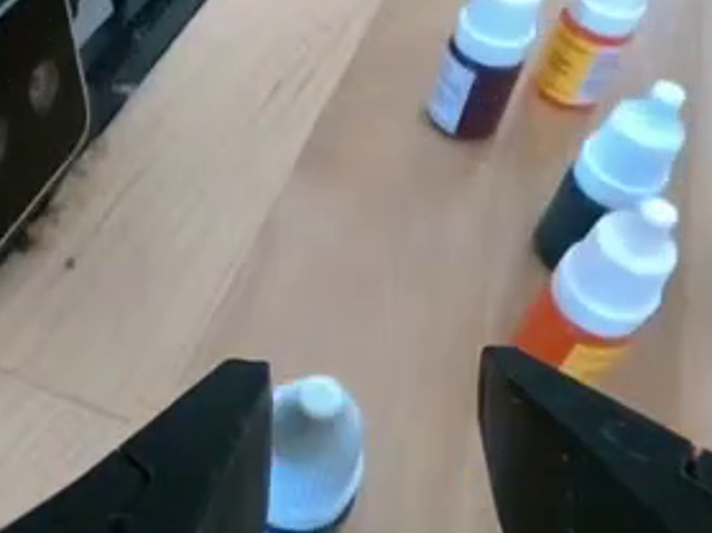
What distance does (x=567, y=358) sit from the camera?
15.3 centimetres

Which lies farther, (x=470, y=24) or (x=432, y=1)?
(x=432, y=1)

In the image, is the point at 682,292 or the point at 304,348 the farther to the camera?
the point at 682,292

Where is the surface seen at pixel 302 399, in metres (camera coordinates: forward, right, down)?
(0.109, -0.007, 0.017)

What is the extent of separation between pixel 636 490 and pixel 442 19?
0.624 feet

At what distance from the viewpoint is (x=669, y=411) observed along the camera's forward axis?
17.0cm

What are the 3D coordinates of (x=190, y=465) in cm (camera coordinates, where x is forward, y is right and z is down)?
(7.1, -1.4, 1.7)

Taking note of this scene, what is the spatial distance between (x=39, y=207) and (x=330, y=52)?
91 mm

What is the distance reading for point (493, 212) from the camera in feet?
0.64

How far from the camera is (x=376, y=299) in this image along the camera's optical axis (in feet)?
0.57

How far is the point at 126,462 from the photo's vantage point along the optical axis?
0.233 ft

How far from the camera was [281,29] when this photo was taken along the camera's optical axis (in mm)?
222

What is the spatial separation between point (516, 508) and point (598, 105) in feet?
0.51

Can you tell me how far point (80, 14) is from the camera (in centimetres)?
21.1

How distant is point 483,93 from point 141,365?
0.332ft

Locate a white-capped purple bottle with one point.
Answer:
[312, 467]

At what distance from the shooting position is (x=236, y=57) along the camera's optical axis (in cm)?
21.2

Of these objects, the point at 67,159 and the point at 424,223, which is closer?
the point at 67,159
